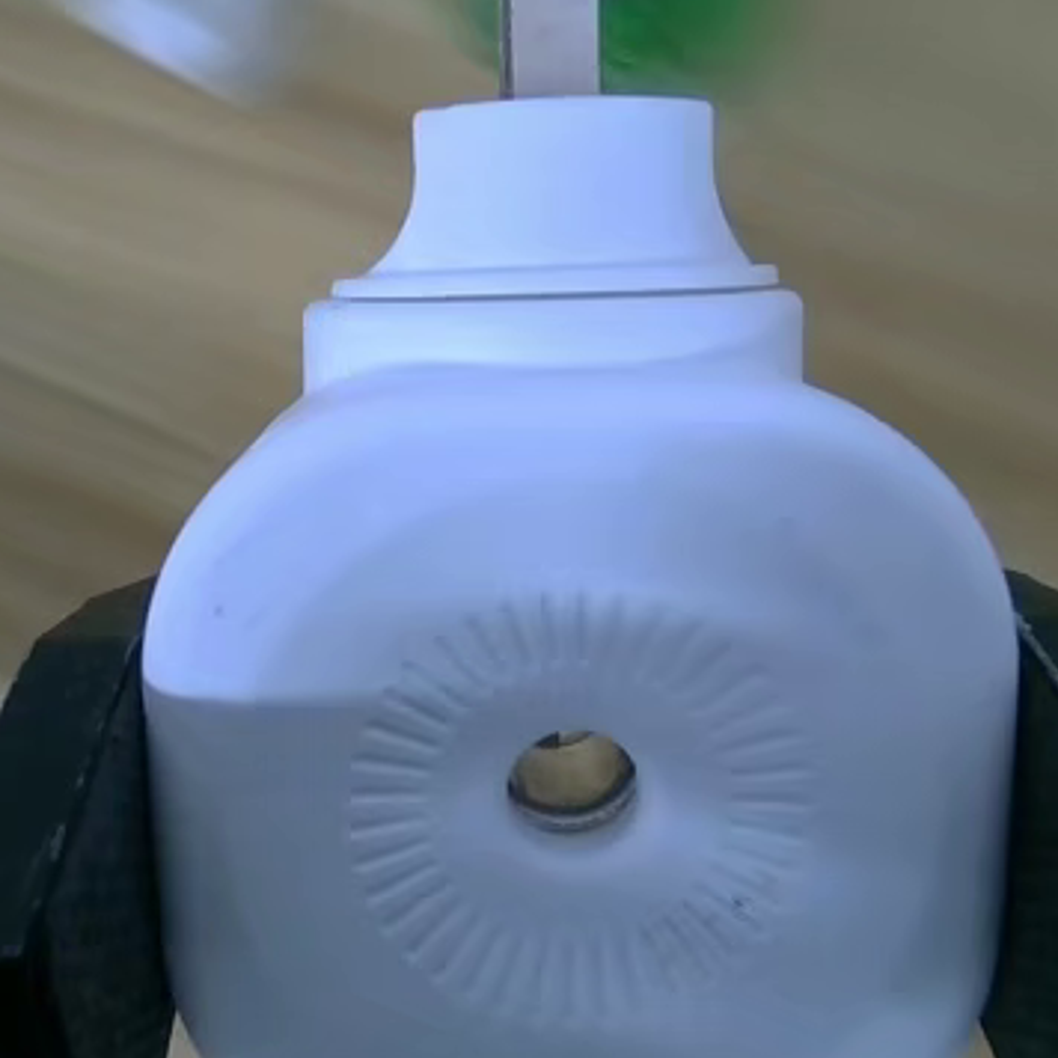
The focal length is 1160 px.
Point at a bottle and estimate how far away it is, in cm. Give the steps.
Position in the image: (581, 655)
Endpoints: (153, 609), (1008, 609)
Span in the image = 1008 − 153 = 855 px
True span ≈ 5.6 cm
Distance from the camera = focal length × true span ÷ span in the image = 1160 × 5.6 ÷ 855 = 7.6 cm
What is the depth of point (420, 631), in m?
0.072
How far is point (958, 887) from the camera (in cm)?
7.6
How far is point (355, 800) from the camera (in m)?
0.074
